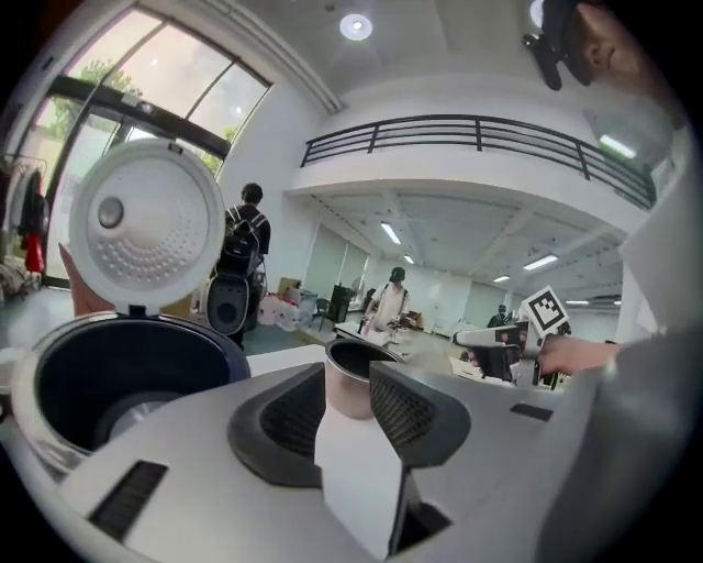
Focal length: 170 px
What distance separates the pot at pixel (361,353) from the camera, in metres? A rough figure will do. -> 0.5
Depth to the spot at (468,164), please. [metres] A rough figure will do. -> 1.3
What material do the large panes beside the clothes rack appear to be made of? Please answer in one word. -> Glass
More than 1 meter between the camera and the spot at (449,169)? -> Yes.
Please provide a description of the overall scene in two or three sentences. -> The photograph shows a bright, spacious indoor room with white walls, tall windows and an upper level bordered by a dark railing. In the foreground, a gripper is positioned beside an appliance with its round lid raised. Several people are present, including one wearing a backpack, and various items are visible in the background.
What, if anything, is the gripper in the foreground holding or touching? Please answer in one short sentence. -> The gripper is holding a small, cup-like container with a dark interior.
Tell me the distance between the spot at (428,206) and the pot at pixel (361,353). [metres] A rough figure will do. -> 2.9
